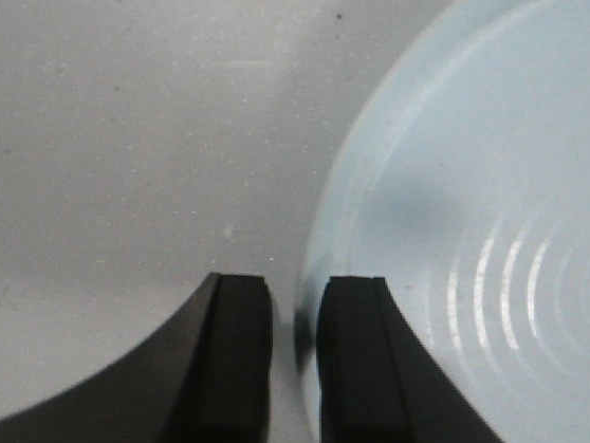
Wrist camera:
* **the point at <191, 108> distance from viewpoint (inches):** 5.0
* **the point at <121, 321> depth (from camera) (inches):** 5.4
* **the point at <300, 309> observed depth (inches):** 5.4
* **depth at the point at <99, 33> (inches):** 4.8
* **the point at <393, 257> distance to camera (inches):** 5.3
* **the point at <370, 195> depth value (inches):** 5.2
